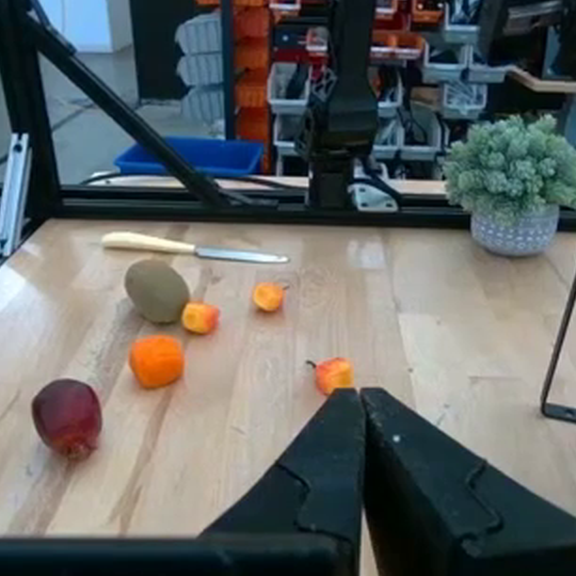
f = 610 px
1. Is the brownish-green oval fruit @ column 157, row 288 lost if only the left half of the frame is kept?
no
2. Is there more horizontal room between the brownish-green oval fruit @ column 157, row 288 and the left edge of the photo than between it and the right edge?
no
